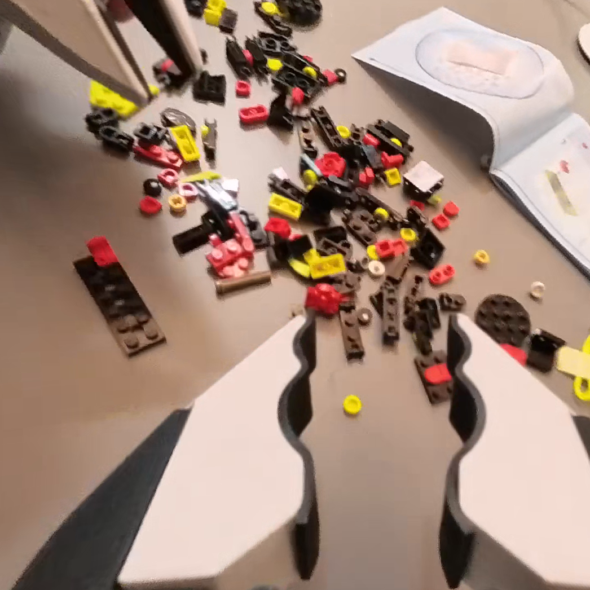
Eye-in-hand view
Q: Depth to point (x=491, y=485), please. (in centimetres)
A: 6.8
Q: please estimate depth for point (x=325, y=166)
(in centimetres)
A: 25.6
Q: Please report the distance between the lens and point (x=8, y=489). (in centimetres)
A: 17.6
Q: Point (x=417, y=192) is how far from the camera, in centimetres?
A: 25.3
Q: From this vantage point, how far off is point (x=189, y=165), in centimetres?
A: 25.4
